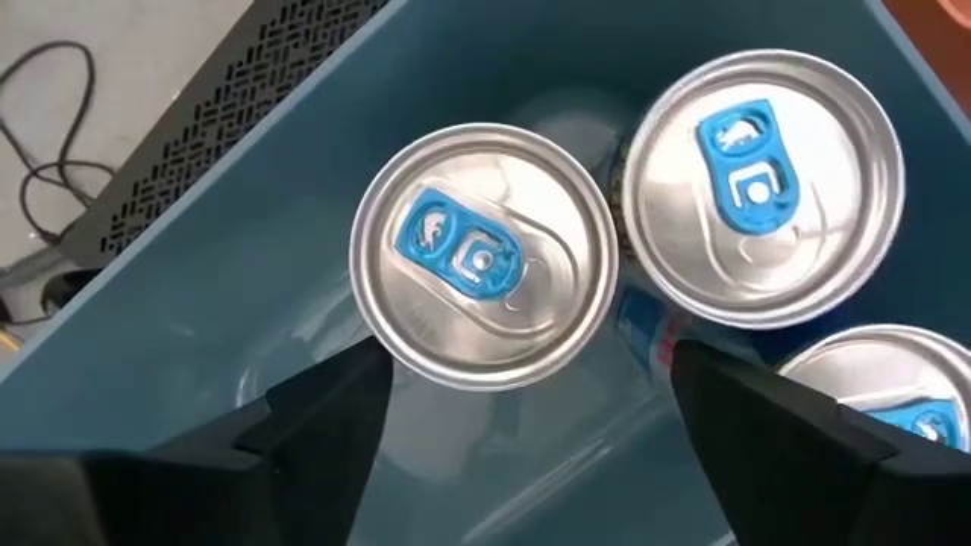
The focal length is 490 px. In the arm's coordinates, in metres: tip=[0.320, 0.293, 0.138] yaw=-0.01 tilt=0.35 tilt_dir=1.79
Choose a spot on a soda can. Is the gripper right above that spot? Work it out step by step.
Soda can: pixel (483, 240)
Where the gripper would land: (535, 363)
Gap right in the image ~ -0.010 m
Gap up in the image ~ 0.027 m
Image right, in the arm's axes = (cos(yaw), sin(yaw)) = (cos(-0.01), sin(-0.01)) = (1.000, -0.010)
Image up, in the arm's axes = (-sin(yaw), cos(yaw)) = (0.010, 1.000)
Move = gap right * image right + gap up * image up = -0.010 * (1.000, -0.010) + 0.027 * (0.010, 1.000) = (-0.010, 0.027) m
Goal = tip + move = (0.320, 0.293) + (-0.010, 0.027) = (0.310, 0.320) m
Length of the move = sqrt((-0.010)**2 + 0.027**2) = 0.029 m
Lined up (within 0.02 m)? 0.029 >= 0.02, so no
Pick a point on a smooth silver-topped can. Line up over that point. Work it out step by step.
Smooth silver-topped can: pixel (763, 181)
Where the gripper would land: (535, 363)
Gap right in the image ~ 0.042 m
Gap up in the image ~ 0.037 m
Image right, in the arm's axes = (cos(yaw), sin(yaw)) = (cos(-0.01), sin(-0.01)) = (1.000, -0.010)
Image up, in the arm's axes = (-sin(yaw), cos(yaw)) = (0.010, 1.000)
Move = gap right * image right + gap up * image up = 0.042 * (1.000, -0.010) + 0.037 * (0.010, 1.000) = (0.042, 0.037) m
Goal = tip + move = (0.320, 0.293) + (0.042, 0.037) = (0.362, 0.330) m
Length of the move = sqrt(0.042**2 + 0.037**2) = 0.056 m
Lined up before moving (within 0.02 m)? 0.056 >= 0.02, so no
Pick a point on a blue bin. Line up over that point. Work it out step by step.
Blue bin: pixel (551, 463)
Where the gripper would land: (535, 363)
Gap right in the image ~ 0.008 m
Gap up in the image ~ -0.074 m
Image right, in the arm's axes = (cos(yaw), sin(yaw)) = (cos(-0.01), sin(-0.01)) = (1.000, -0.010)
Image up, in the arm's axes = (-sin(yaw), cos(yaw)) = (0.010, 1.000)
Move = gap right * image right + gap up * image up = 0.008 * (1.000, -0.010) + (-0.074) * (0.010, 1.000) = (0.007, -0.074) m
Goal = tip + move = (0.320, 0.293) + (0.007, -0.074) = (0.327, 0.219) m
Length of the move = sqrt(0.007**2 + (-0.074)**2) = 0.074 m
Lined up before moving (within 0.02 m)? 0.074 >= 0.02, so no
